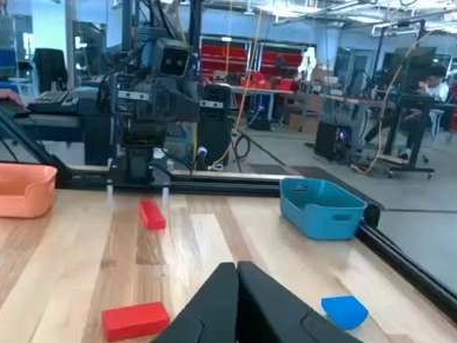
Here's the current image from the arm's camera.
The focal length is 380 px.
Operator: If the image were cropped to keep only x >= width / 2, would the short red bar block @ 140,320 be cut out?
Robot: Yes.
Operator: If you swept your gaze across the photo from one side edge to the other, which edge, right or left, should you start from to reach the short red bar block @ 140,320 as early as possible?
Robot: Left.
